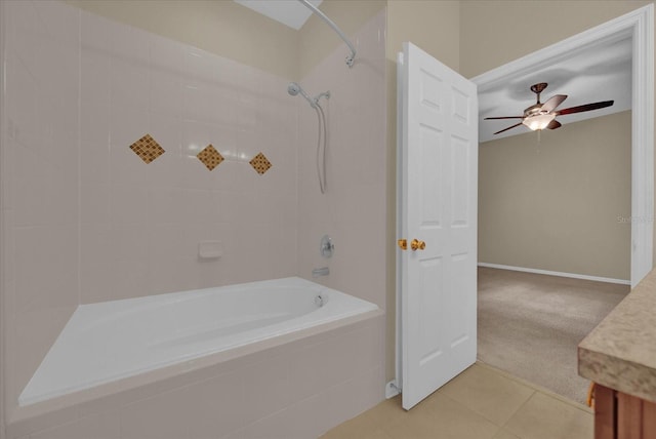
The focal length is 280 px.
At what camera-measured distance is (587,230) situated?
4516mm

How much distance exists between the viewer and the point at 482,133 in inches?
206

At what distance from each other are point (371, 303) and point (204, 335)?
1121 millimetres

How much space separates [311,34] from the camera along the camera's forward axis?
7.45 ft

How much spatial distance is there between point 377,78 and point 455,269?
1.23 meters

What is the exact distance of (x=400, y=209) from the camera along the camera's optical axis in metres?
1.59

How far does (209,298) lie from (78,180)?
40.8 inches

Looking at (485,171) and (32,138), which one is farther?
(485,171)

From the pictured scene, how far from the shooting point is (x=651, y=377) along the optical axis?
294 mm

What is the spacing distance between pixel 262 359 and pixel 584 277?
18.4 ft

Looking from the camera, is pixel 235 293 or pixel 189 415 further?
pixel 235 293

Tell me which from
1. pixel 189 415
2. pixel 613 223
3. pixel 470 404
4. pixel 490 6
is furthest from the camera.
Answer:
pixel 613 223

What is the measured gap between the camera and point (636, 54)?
1.36 m

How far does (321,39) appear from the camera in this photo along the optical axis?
7.07 ft

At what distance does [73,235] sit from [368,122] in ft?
5.82

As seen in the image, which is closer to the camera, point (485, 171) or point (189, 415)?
point (189, 415)

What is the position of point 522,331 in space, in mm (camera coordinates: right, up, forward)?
(1660, -959, 2396)

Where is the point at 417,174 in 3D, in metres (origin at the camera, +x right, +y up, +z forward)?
(0.46, 0.23, 1.45)

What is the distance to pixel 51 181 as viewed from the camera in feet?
4.16

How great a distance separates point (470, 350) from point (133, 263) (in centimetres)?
225

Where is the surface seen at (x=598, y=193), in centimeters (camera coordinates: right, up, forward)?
(422, 41, 438)

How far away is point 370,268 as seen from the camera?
1693mm

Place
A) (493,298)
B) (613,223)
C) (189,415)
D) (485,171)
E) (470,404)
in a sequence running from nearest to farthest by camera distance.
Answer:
(189,415) < (470,404) < (493,298) < (613,223) < (485,171)
